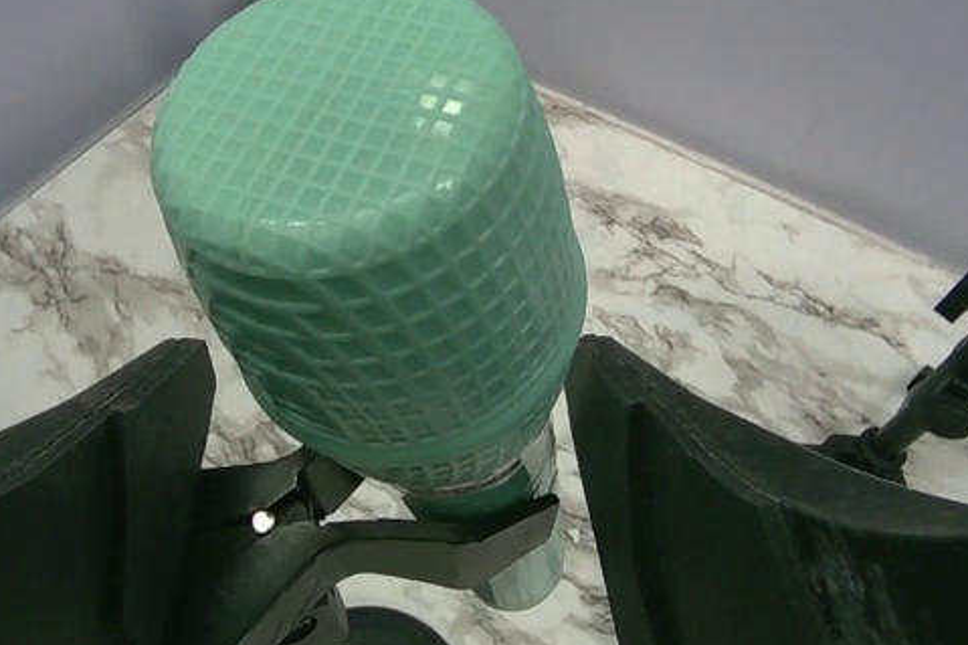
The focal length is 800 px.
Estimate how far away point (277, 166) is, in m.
0.07
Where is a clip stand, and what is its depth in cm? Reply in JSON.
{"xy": [936, 409], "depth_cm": 33.0}
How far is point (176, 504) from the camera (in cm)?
12.9
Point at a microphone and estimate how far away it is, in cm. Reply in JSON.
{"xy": [354, 162], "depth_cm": 7.0}
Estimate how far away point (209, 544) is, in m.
0.14
